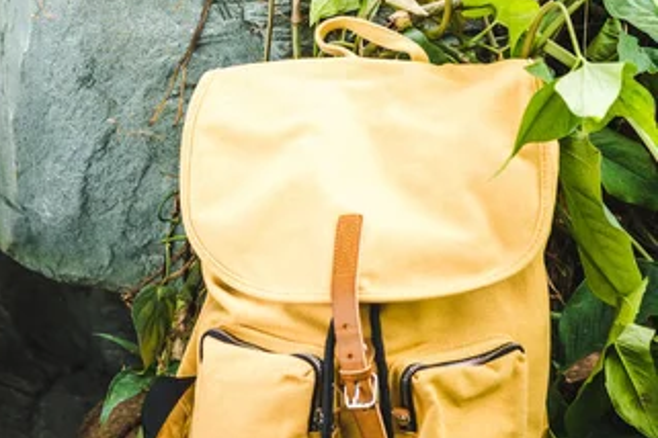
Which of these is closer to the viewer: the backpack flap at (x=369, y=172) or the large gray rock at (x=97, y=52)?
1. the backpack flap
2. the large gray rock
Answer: 1.
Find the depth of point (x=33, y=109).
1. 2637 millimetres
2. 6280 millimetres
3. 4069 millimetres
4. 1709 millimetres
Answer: 4.
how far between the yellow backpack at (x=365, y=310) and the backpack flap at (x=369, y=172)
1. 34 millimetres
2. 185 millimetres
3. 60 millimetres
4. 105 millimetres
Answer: 4.
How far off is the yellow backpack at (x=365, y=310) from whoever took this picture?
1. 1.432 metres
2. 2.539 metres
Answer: 1.
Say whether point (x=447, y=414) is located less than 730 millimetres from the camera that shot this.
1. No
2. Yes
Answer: 1.
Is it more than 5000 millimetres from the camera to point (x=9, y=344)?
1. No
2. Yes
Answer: 1.
